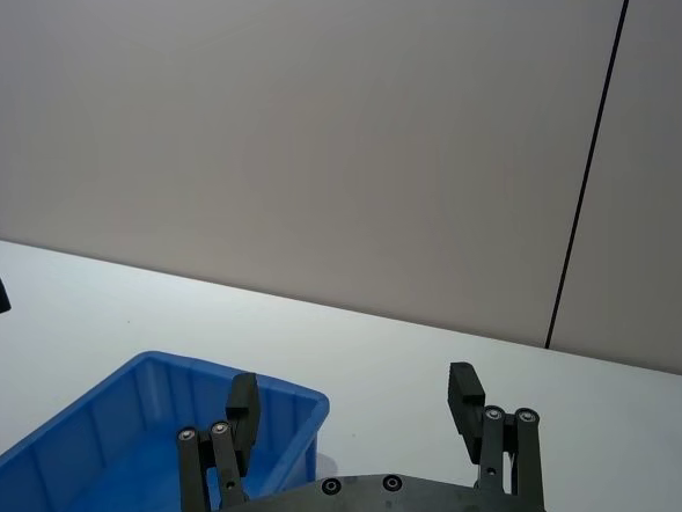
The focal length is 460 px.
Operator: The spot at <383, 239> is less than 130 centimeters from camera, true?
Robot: Yes
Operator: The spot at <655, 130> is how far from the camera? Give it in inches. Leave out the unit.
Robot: 17.3
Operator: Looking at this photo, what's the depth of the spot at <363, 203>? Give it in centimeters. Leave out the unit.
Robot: 57.5
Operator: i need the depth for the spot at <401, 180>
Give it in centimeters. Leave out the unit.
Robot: 54.8
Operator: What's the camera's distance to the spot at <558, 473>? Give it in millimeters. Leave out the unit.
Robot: 371
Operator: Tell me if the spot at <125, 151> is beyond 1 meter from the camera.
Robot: No
